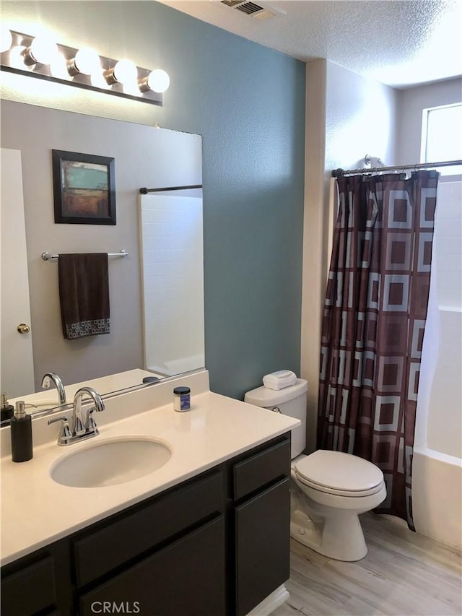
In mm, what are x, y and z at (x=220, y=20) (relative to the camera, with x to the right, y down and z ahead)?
(-46, -1263, 2135)

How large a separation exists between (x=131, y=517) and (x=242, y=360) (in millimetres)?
1263

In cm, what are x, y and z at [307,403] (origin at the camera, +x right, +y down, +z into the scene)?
(47, 58, 298)

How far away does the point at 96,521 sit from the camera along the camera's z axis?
131 centimetres

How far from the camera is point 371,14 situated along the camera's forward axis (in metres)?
2.12

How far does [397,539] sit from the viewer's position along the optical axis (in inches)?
99.7

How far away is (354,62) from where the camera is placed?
2721 mm

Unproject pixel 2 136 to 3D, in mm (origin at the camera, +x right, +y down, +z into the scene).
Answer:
(-738, -552, 1567)

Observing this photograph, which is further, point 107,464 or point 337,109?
point 337,109

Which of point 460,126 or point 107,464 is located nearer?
point 107,464

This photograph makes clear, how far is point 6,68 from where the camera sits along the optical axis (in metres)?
1.55

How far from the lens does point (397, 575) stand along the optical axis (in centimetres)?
226

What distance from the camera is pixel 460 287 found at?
10.7 ft

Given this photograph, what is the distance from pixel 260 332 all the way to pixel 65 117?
145cm

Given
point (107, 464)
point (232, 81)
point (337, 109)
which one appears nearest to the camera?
point (107, 464)

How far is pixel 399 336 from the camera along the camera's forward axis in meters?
2.63

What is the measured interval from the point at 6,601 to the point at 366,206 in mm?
2384

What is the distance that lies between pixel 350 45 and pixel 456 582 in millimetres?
2633

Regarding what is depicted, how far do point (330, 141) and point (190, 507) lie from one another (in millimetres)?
2129

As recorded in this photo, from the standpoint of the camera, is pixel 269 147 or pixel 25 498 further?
pixel 269 147

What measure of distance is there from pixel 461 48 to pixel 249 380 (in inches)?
81.1

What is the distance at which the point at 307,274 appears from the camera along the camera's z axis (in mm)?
2910

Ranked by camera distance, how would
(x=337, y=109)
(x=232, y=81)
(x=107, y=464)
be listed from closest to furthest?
1. (x=107, y=464)
2. (x=232, y=81)
3. (x=337, y=109)
